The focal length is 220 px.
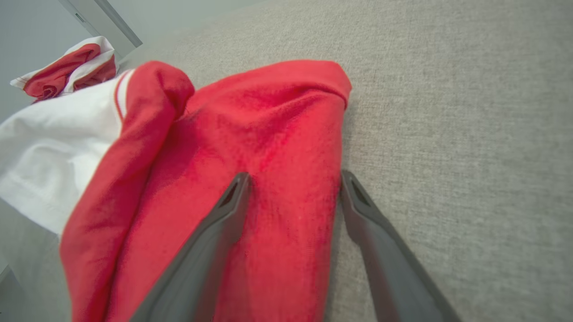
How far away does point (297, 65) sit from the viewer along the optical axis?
0.118m

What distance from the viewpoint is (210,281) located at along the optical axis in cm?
6.4

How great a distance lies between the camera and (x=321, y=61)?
117 mm

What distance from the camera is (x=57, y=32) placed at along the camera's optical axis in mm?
717

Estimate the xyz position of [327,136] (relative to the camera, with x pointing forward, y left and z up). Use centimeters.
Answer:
(10.1, -1.9, 1.1)

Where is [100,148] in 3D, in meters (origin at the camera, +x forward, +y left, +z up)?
(0.115, 0.098, 0.006)

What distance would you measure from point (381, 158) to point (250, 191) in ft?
0.208

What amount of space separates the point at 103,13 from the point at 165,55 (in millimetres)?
866

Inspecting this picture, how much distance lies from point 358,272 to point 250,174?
0.062 m

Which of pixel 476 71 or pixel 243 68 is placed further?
pixel 243 68

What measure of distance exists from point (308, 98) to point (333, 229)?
0.061 metres

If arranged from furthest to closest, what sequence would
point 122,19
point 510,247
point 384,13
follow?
point 122,19, point 384,13, point 510,247

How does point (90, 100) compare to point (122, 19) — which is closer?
point (90, 100)

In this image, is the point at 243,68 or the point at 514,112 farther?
the point at 243,68

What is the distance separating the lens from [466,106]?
10.3cm

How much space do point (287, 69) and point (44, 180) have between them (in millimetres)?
151

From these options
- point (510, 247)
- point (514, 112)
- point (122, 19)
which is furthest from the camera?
point (122, 19)

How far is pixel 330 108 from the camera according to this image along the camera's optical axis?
0.104m

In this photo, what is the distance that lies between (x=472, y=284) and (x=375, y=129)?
7.4 centimetres

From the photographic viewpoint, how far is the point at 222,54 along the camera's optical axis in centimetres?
23.9

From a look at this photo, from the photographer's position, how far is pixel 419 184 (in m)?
0.093

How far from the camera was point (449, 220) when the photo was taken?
83mm

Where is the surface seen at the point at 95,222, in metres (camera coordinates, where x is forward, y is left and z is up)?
(0.097, 0.086, -0.028)
